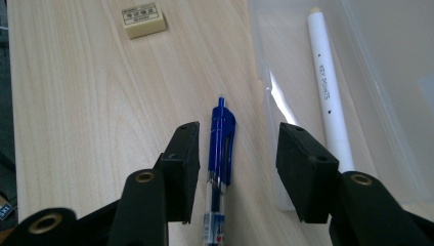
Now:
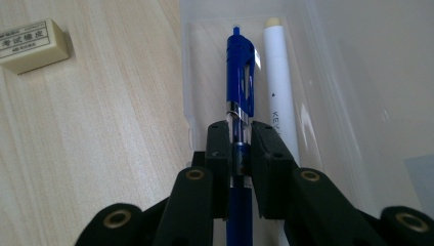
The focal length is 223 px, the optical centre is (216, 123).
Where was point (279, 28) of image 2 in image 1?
[320, 14]
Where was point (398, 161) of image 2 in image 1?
[410, 107]
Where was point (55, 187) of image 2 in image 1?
[163, 111]
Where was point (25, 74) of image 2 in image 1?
[135, 39]
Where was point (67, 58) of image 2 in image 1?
[164, 30]
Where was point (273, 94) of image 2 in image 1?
[319, 55]
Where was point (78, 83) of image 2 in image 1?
[173, 46]
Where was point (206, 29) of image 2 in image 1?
[263, 15]
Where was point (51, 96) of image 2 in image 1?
[155, 54]
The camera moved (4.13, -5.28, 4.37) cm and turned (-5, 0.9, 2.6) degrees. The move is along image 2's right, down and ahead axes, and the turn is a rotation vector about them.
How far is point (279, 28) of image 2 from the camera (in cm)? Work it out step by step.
Match in image 1: (320, 14)
Lens distortion: small
Corrected for the turn = (320, 14) rotated by (5, -0.9, -2.6) degrees = (315, -15)
Disparity in y = -15 - 28 = -43 px
Pixels from centre = -15 - 123 = -138 px
Depth = (focal length · move down - pixels from centre · move ahead) / disparity = (223 · (-5.28) - (-138) · 4.37) / (-43) = (-1177.44 - (-603.06)) / (-43) = -574.38 / (-43) = 13.4 cm
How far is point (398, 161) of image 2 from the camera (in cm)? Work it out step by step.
Match in image 1: (410, 107)
Lens distortion: small
Corrected for the turn = (410, 107) rotated by (5, -0.9, -2.6) degrees = (405, 79)
Disparity in y = 79 - 161 = -82 px
Pixels from centre = 79 - 123 = -44 px
Depth = (focal length · move down - pixels from centre · move ahead) / disparity = (223 · (-5.28) - (-44) · 4.37) / (-82) = (-1177.44 - (-192.28)) / (-82) = -985.16 / (-82) = 12.0 cm
